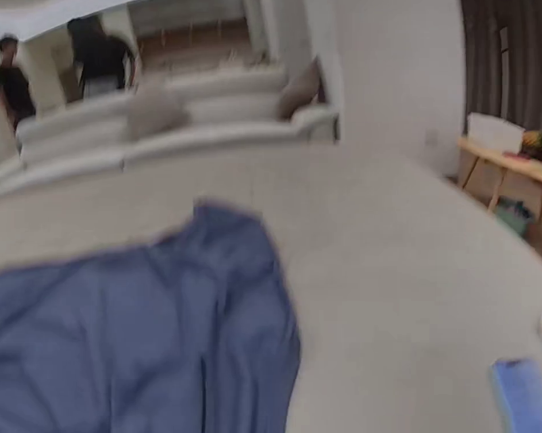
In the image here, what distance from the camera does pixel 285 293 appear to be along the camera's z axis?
39.5cm

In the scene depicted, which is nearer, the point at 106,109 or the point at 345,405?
the point at 345,405

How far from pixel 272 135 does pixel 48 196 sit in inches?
53.05

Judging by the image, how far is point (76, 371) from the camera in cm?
28.8

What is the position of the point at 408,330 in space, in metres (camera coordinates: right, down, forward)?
(0.164, 0.119, 0.347)

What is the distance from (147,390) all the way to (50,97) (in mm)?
7333

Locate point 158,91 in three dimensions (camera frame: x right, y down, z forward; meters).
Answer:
(-0.771, -0.973, 2.281)

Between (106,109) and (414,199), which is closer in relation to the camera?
(414,199)

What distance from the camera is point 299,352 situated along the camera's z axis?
0.32m

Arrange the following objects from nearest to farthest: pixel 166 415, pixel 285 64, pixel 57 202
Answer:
pixel 166 415
pixel 57 202
pixel 285 64

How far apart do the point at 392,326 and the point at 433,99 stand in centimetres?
191.0

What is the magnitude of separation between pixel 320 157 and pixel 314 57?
1510mm

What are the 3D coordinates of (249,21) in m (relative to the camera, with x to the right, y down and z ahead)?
(-0.169, -3.343, 5.099)

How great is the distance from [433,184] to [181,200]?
1.945ft

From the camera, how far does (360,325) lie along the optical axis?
1.167 feet

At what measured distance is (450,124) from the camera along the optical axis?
1898 mm

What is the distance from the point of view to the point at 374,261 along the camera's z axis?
468mm

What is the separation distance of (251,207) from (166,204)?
0.20 m

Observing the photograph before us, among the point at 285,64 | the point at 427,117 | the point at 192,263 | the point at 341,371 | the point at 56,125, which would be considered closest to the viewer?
the point at 341,371

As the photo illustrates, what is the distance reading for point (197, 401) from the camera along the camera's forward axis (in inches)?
10.41

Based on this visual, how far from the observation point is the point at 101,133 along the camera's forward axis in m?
2.35

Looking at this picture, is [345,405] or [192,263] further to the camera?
[192,263]

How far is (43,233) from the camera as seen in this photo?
632 mm
